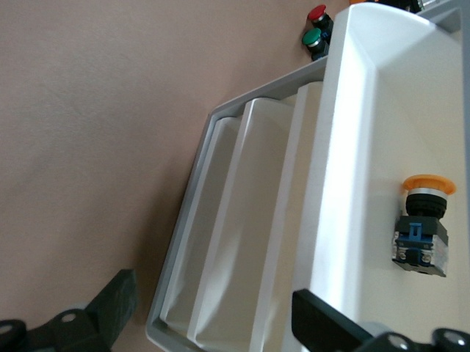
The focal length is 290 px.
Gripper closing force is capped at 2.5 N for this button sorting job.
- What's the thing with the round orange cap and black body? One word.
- Button
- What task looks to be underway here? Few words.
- Sorting push buttons into bins
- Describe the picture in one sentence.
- A wrist-camera view of white bins in a grey tray on a tan surface, with a push button in one bin, a few more near the top edge, and black gripper fingers at the bottom.
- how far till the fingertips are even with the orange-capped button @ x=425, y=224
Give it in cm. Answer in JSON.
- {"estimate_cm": 5.1}
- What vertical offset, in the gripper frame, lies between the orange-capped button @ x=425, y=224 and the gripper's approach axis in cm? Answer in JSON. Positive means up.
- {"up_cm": 2.4}
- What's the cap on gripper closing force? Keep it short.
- 2.5 N
